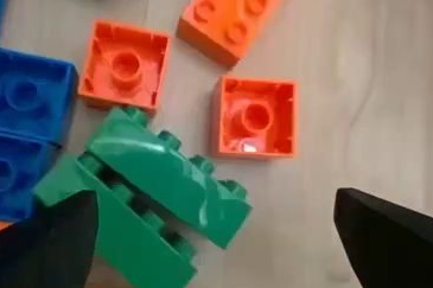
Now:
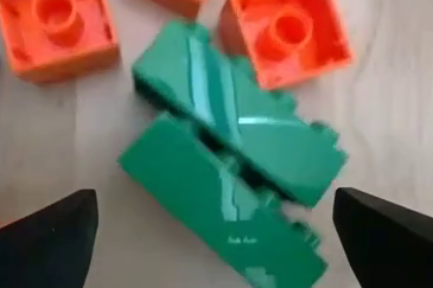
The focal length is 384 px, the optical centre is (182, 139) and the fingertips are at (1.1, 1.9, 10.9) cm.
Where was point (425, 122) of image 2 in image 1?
[402, 172]
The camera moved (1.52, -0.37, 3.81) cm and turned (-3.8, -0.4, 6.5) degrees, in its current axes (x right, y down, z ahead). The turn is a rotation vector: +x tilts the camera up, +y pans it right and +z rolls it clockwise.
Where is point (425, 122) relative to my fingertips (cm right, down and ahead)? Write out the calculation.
Same point in image 1: (402, 172)
Lens distortion: small
With the camera's turn undone = (402, 172) rotated by (3.8, 0.4, -6.5) degrees = (406, 121)
Disparity in x = 406 − 425 = -19 px
Pixels from centre = 406 − 182 = 224 px
Depth = (focal length × move right − pixels from centre × move ahead) / disparity = (384 × 1.52 − 224 × 3.81) / (-19) = (583.68 − 853.44) / (-19) = -269.76 / (-19) = 14.2 cm
Right of the camera = (x − centre x) × depth / focal length = (425 − 182) × 14.2 / 384 = 9.0 cm
Down from the camera = (y − centre y) × depth / focal length = (122 − 139) × 14.2 / 384 = -0.6 cm
From the fingertips = (right, down, depth) − fingertips = (9.0, -0.6, 14.2) − (1.1, 1.9, 10.9) = (7.9, -2.5, 3.3) cm
If I closed now, would that point be between the fingertips? no
